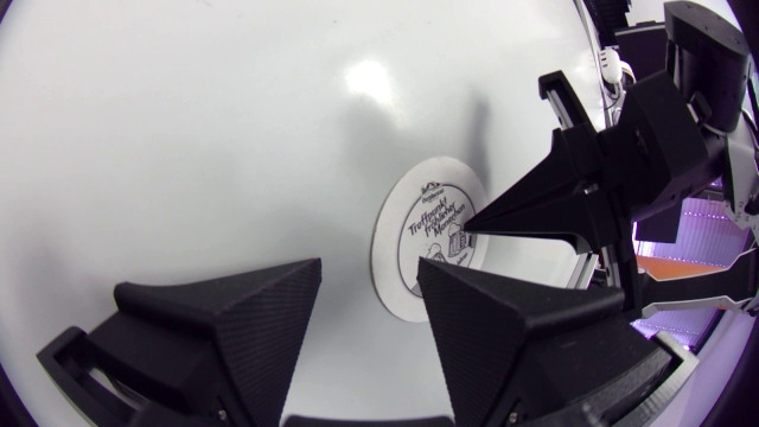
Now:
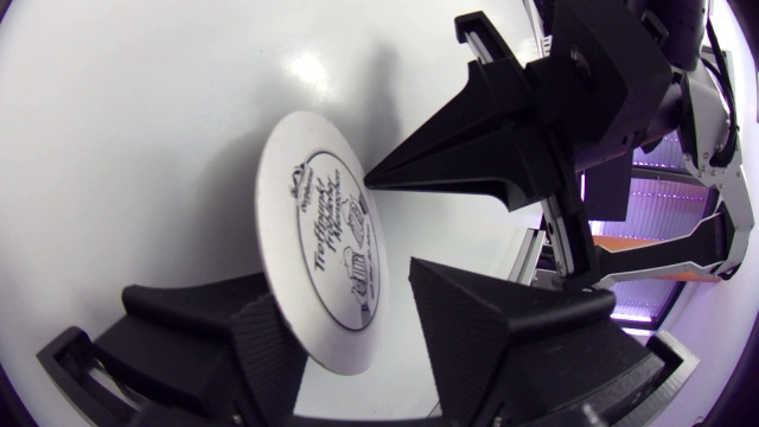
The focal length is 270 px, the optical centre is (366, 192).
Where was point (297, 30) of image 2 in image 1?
[391, 76]
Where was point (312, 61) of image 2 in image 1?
[406, 107]
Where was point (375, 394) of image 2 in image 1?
[428, 404]
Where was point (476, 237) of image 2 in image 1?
[535, 263]
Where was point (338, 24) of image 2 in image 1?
[427, 67]
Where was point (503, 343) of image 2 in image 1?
on the gripper
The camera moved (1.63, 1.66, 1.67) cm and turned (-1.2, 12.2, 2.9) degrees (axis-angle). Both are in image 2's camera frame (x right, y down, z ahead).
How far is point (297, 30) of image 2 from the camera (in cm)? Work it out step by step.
Match in image 1: (391, 76)
Lens distortion: too large to triangulate
Estimated depth: about 11.2 cm
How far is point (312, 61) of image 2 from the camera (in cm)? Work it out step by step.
Match in image 1: (406, 107)
Lens distortion: too large to triangulate
Estimated depth: about 12.0 cm
